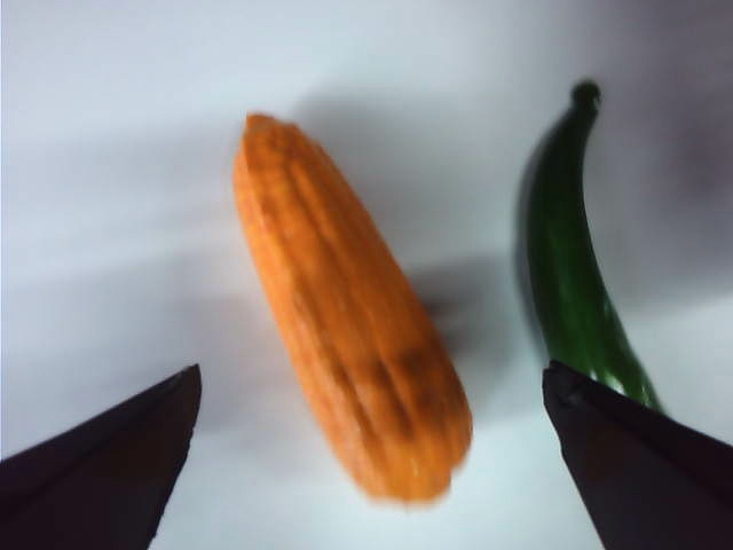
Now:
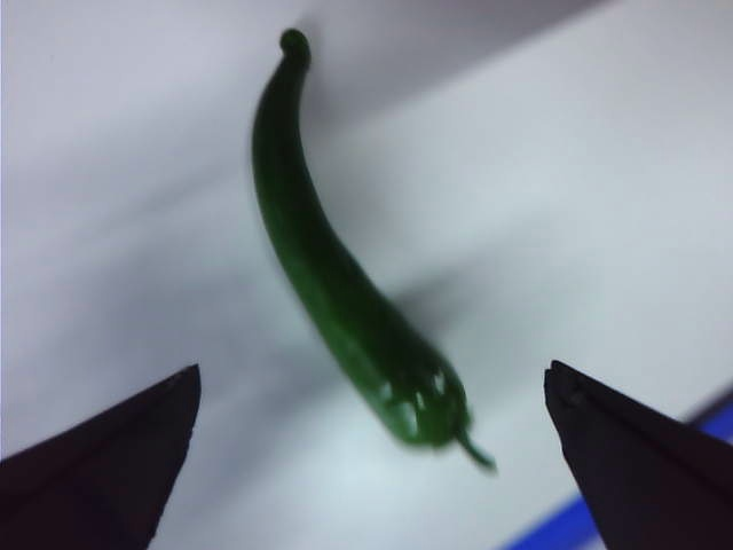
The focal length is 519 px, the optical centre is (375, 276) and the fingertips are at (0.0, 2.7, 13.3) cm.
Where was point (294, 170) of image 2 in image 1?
[575, 211]
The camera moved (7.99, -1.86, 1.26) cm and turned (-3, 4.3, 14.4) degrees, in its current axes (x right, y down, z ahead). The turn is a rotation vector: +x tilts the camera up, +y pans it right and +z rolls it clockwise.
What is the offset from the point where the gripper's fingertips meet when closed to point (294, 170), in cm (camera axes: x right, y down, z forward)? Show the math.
Same point in image 1: (575, 211)
Lens distortion: small
Corrected for the turn = (575, 211) rotated by (3, -4.3, -14.4) degrees = (508, 143)
Shift in x = 508 - 294 = 214 px
Pixels from centre = 508 - 375 = 133 px
Depth = (focal length * move right - pixels from centre * move ahead) / shift = (519 * 7.99 - 133 * 1.26) / 214 = (4146.81 - 167.58) / 214 = 3979.23 / 214 = 18.6 cm
Right of the camera = (x - centre x) * depth / focal length = (294 - 375) * 18.6 / 519 = -2.9 cm
Down from the camera = (y - centre y) * depth / focal length = (170 - 276) * 18.6 / 519 = -3.8 cm
From the fingertips = (right, down, depth) - fingertips = (-2.9, -3.8, 18.6) - (0.0, 2.7, 13.3) = (-2.9, -6.5, 5.3) cm
Would closing now pinch that exact spot? no
